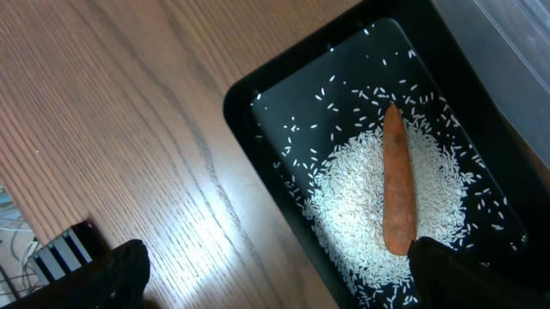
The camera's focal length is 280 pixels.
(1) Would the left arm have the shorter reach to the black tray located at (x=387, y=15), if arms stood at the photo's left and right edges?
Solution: no
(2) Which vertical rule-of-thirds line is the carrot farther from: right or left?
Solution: left
